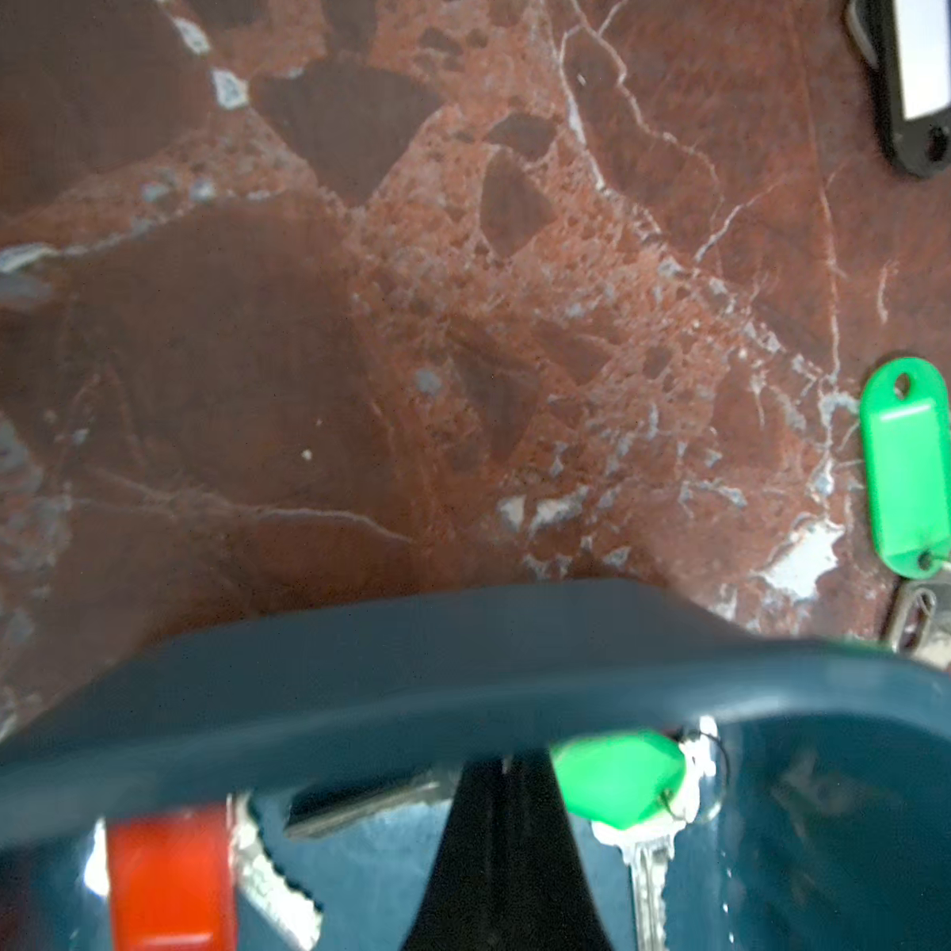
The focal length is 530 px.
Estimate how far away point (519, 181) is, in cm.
10.5
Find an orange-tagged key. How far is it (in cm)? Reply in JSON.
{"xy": [165, 853], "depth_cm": 10.0}
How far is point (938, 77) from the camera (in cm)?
11.2
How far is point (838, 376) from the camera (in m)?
0.12
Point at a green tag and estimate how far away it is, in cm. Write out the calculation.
Pixel: (904, 401)
Opposite edges: (900, 358), (916, 578)
Size in pixels = sqrt((916 - 900)^2 + (578 - 358)^2) = 221 px
Actual size ≈ 4.9 cm
Distance from the camera = focal length * actual size / size in pixels = 530 * 4.9 / 221 = 11.8 cm
